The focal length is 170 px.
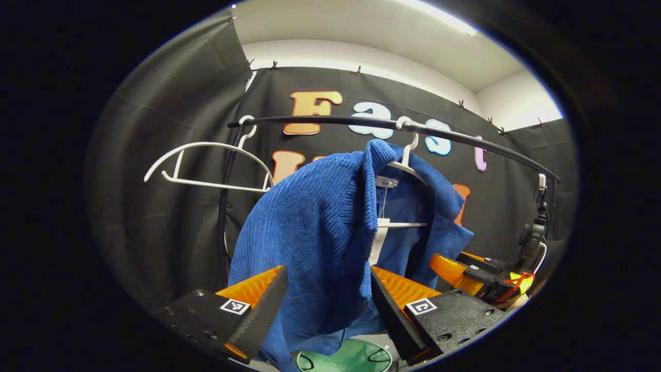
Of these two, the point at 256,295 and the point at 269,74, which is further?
the point at 269,74

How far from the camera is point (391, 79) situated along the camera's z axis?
76.7cm

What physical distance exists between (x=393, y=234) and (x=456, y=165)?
762mm

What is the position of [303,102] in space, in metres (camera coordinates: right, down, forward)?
(-0.139, -0.499, 0.749)

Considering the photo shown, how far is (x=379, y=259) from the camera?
0.265 m

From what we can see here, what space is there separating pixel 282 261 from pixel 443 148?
3.008 feet

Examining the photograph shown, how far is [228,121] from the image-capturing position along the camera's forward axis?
0.688m

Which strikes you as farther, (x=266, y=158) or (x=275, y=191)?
(x=266, y=158)

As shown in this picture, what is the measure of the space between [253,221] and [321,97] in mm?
841

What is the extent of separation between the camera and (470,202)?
0.676 meters

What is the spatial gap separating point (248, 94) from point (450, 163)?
4.068 ft

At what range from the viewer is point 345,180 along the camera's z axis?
0.162 meters

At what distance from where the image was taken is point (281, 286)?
11.1cm

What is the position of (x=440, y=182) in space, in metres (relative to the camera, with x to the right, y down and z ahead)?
(0.168, -0.008, 0.212)

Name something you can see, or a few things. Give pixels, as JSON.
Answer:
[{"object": "bare hanger", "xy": [206, 166]}]

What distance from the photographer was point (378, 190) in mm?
220

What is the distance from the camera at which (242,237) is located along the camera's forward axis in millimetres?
130

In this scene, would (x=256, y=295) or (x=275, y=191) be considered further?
(x=275, y=191)
